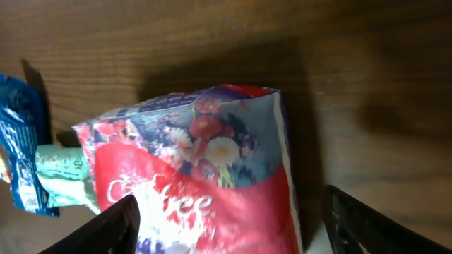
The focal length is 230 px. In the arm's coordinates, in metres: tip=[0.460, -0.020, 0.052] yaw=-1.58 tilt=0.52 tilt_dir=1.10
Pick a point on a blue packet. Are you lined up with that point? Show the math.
Blue packet: pixel (24, 127)
Spot straight below the gripper: (229, 203)
Gap right in the image ≈ -0.267 m
Gap up in the image ≈ 0.000 m
Image right, in the arm's axes = (cos(yaw), sin(yaw)) = (cos(-1.58), sin(-1.58)) = (-0.009, -1.000)
Image up, in the arm's axes = (-sin(yaw), cos(yaw)) = (1.000, -0.009)
Move = gap right × image right + gap up × image up = -0.267 × (-0.009, -1.000) + 0.000 × (1.000, -0.009) = (0.002, 0.267) m
New position = tip + move = (0.460, -0.020) + (0.002, 0.267) = (0.462, 0.247) m
Length of the move = √(0.002² + 0.267²) = 0.267 m
Lined up (within 0.02 m)? 0.267 ≥ 0.02, so no
